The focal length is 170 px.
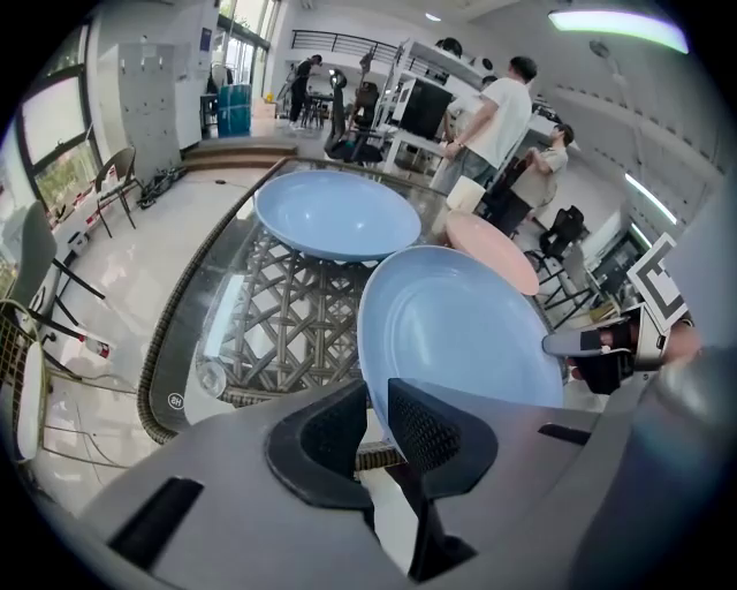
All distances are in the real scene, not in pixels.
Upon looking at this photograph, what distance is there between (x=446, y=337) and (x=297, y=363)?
0.459 feet

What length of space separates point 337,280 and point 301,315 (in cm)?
6.3

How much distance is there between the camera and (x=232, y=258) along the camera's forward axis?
179 millimetres

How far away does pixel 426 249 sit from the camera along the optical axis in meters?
0.16

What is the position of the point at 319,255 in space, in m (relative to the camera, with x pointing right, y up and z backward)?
(-0.059, 0.041, -0.180)

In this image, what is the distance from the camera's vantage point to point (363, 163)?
62.14 inches

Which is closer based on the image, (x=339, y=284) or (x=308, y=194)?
(x=339, y=284)

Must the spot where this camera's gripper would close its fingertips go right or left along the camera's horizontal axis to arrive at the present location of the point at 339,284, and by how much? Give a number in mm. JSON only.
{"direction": "left", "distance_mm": 50}

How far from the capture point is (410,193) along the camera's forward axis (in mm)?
459

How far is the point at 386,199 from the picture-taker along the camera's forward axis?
311mm

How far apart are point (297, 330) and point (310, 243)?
12.0cm

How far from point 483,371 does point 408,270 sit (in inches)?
4.90

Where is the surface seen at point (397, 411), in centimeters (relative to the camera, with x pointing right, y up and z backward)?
(1.3, -6.7, -8.7)

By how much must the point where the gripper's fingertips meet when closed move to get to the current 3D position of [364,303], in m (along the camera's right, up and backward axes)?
(-0.015, 0.046, -0.020)

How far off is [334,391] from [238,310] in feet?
0.45

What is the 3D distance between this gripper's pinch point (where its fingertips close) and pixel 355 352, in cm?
6.3

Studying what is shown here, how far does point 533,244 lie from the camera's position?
2.98 metres

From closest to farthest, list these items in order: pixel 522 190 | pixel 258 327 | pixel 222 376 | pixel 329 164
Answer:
pixel 222 376 → pixel 258 327 → pixel 329 164 → pixel 522 190

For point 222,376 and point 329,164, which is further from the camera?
point 329,164

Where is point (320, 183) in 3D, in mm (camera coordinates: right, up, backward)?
(-102, 209, -292)

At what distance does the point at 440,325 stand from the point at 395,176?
507 millimetres

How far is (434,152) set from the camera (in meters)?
1.27

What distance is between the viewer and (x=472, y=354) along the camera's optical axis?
0.15 m

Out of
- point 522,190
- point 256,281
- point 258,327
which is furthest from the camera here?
point 522,190

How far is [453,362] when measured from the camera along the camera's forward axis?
0.15m

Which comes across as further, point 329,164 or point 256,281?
point 329,164
